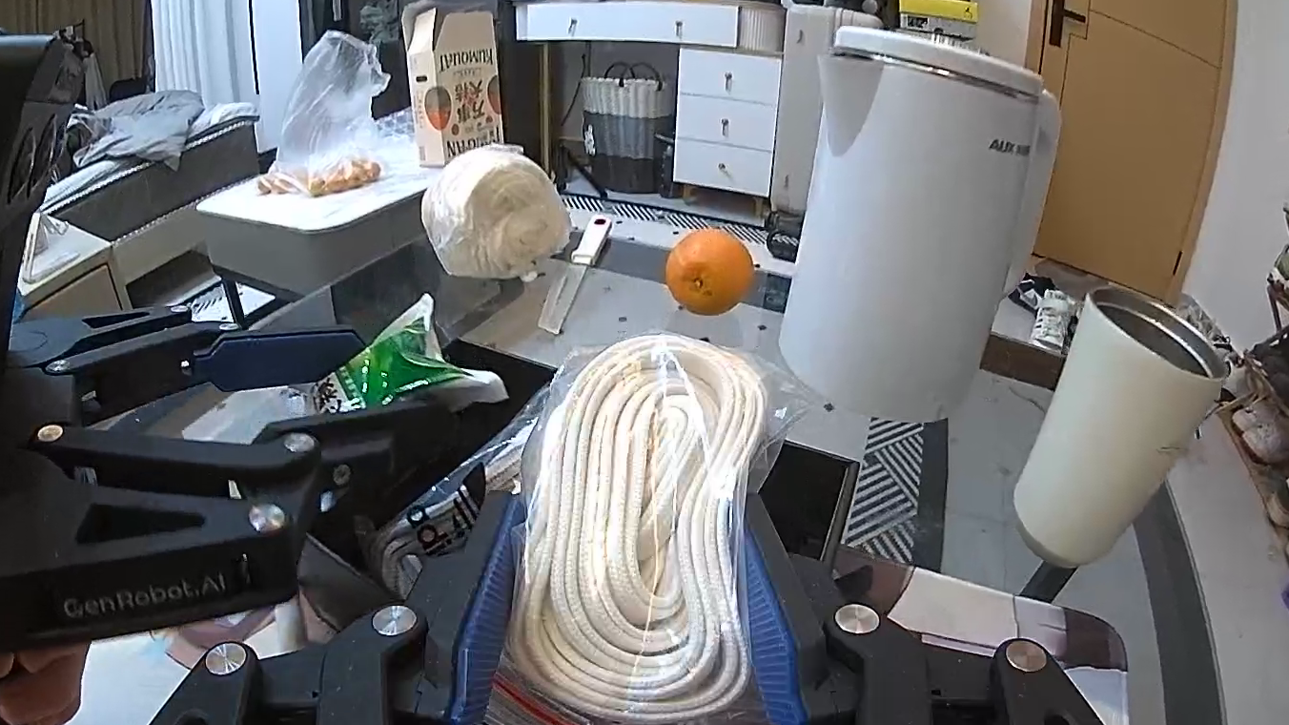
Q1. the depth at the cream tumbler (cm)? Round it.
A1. 21 centimeters

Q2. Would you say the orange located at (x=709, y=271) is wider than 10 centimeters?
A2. nope

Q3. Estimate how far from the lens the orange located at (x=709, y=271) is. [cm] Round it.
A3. 40 centimeters

